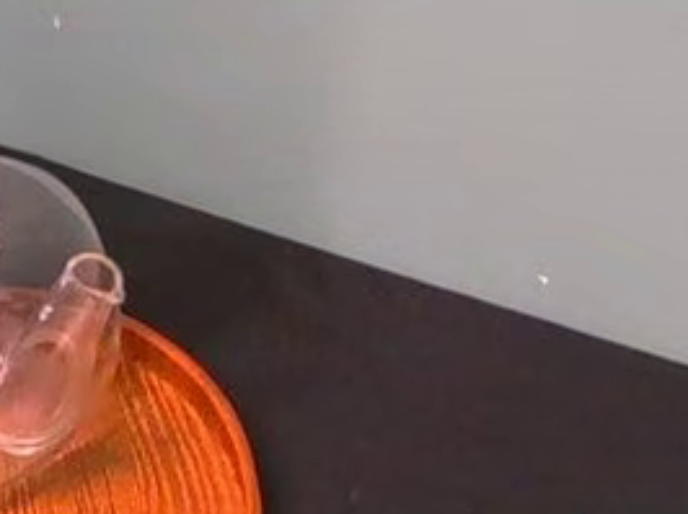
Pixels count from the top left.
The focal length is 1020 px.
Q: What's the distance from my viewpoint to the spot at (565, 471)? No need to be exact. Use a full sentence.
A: The spot at (565, 471) is at a depth of 324 millimeters.
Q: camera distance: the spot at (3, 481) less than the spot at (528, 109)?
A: yes
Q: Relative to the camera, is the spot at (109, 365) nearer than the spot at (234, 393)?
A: yes
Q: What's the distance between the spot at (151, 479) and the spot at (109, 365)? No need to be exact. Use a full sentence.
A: As the crow flies, the spot at (151, 479) to the spot at (109, 365) is 39 millimeters.
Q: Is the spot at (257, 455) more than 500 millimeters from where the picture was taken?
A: no
